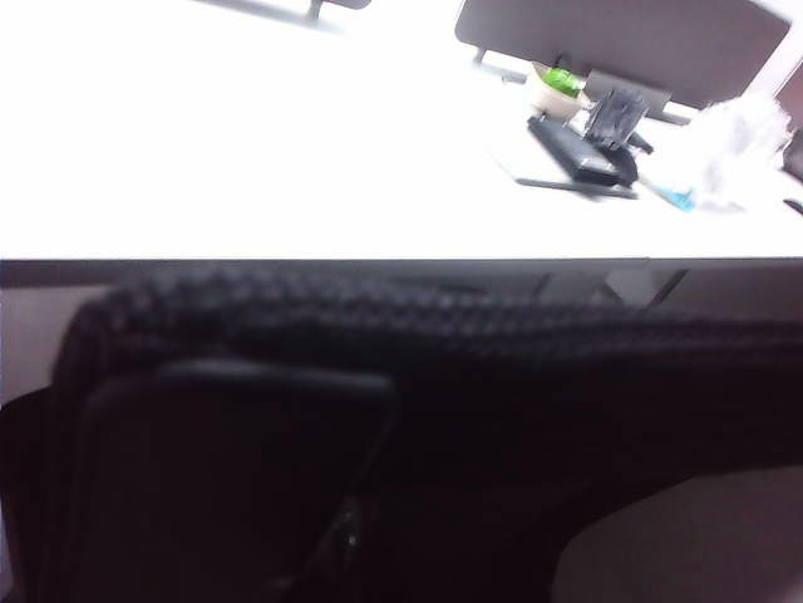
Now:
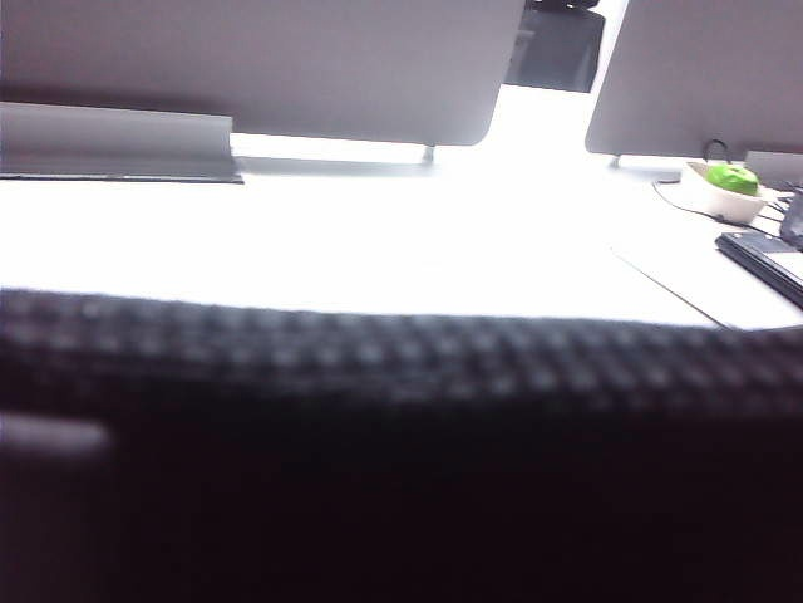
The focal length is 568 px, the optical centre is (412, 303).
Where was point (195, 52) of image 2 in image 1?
out of view
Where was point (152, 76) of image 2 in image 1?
out of view
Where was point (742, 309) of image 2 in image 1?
[530, 168]
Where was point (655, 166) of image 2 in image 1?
[512, 69]
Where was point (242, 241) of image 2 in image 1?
[136, 35]
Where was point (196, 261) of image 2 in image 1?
[95, 40]
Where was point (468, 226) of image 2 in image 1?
[336, 71]
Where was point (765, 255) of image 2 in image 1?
[556, 134]
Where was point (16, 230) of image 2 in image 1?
out of view
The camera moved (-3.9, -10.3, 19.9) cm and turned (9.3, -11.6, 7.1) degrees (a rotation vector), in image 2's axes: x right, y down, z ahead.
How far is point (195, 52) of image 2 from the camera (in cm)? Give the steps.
Match in image 1: out of view, so can't triangulate
Estimated depth ≈ 72.0 cm
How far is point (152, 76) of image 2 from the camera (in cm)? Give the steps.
Match in image 1: out of view, so can't triangulate
Estimated depth ≈ 71.7 cm
